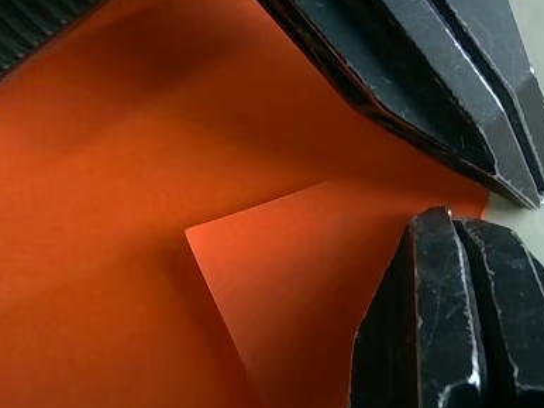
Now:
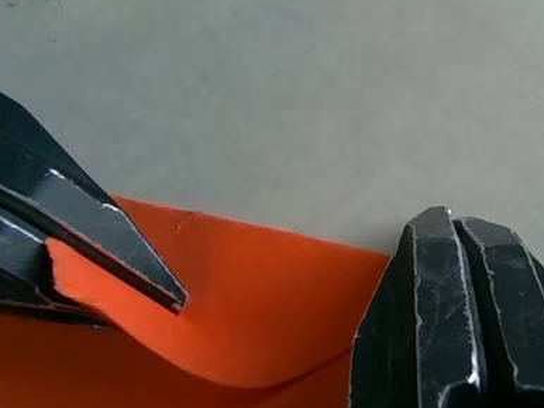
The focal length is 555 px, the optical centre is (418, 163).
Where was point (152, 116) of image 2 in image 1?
out of view
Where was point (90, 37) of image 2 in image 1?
out of view
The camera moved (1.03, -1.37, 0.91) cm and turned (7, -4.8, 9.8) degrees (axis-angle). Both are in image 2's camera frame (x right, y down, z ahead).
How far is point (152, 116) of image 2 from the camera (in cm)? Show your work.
Match in image 1: out of view, so can't triangulate
Depth ≈ 12.8 cm
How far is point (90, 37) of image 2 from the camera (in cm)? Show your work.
Match in image 1: out of view, so can't triangulate
Depth ≈ 14.3 cm
